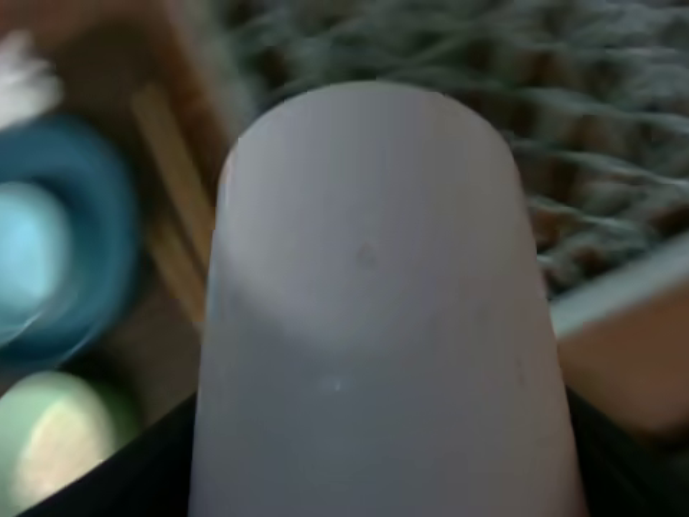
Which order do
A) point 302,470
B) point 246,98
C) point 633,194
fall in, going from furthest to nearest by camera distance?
point 246,98 → point 633,194 → point 302,470

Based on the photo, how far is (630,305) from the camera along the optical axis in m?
0.297

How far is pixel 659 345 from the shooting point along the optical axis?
11.48 inches

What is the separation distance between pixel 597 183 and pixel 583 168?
0.043 ft

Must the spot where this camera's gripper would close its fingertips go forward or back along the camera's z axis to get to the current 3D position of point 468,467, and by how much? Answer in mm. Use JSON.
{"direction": "back", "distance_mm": 34}

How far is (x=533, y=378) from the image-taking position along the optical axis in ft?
0.233

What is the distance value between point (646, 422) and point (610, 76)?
226 mm

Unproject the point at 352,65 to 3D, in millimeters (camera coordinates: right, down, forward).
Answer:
(7, -148, 357)

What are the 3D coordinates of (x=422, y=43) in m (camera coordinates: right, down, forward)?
(0.058, -0.159, 0.340)

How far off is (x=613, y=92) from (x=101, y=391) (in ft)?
1.409

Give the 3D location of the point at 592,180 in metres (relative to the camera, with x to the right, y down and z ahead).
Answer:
(0.164, -0.052, 0.297)

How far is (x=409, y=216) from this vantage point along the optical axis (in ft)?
0.236

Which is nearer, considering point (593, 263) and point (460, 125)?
point (460, 125)

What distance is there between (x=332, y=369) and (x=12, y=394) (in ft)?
1.336

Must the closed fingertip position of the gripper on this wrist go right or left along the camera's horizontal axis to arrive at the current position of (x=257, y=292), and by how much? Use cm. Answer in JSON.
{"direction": "left", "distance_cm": 1.9}

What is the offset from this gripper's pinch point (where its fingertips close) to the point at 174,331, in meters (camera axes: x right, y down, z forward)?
(-0.143, 0.024, 0.292)

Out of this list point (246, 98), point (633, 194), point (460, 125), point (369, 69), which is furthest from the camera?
point (246, 98)

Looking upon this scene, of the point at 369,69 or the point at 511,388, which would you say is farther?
the point at 369,69

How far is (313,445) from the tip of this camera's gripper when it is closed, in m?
0.036

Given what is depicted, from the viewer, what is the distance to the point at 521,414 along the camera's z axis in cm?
6.7

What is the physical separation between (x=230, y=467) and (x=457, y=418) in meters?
0.032

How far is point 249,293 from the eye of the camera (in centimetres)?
7.5

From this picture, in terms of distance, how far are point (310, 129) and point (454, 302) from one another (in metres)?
0.039

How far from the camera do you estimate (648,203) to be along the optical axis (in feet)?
0.945

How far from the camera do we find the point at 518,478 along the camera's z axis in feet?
0.206

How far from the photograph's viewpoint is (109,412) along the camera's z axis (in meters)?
0.366
